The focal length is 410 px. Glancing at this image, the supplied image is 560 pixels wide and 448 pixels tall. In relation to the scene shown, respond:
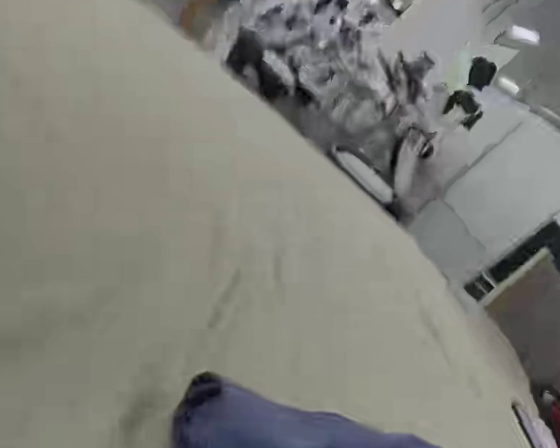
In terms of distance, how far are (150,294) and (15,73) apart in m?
0.233

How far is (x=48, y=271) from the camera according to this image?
19.8 centimetres

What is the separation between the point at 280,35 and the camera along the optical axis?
3.689 metres

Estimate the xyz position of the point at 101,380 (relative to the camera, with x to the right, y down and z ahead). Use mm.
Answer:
(-87, 72, 177)

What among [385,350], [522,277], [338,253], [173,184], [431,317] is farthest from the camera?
[522,277]

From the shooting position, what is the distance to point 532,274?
144.9 centimetres

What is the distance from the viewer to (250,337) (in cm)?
29.8

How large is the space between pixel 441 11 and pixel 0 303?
668.6 centimetres

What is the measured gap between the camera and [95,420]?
0.159 meters

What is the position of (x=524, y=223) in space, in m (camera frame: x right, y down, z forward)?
(1.904, -0.055, 2.870)

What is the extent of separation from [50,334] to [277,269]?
0.892 feet

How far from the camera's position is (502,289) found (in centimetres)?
151.2

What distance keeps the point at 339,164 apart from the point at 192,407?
8.686 feet

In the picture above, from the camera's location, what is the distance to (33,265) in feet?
0.633

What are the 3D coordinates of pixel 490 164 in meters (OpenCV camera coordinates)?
(1.876, -0.588, 3.395)

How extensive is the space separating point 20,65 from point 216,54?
3753 mm

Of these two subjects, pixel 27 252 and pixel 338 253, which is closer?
pixel 27 252

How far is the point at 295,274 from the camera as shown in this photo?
44.8 cm

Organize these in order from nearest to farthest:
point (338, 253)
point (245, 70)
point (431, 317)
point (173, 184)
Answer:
point (173, 184) < point (338, 253) < point (431, 317) < point (245, 70)

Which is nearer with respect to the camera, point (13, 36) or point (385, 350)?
point (13, 36)

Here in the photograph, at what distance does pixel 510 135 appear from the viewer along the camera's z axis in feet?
11.132

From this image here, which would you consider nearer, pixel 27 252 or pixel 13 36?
pixel 27 252

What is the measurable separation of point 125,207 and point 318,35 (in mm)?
3801
